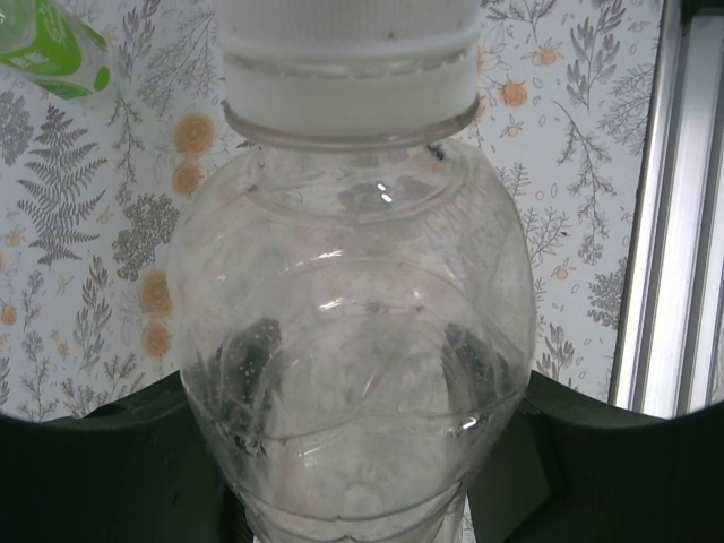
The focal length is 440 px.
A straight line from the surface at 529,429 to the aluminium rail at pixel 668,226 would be 32.6cm long.
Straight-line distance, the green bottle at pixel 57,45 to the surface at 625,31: 43.9cm.
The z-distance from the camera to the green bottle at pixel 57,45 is 34.0cm.
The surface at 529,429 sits 7.5cm from the camera.
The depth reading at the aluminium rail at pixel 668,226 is 32.5cm.
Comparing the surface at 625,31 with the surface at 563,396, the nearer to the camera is the surface at 563,396.
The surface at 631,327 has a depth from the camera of 32.5cm.
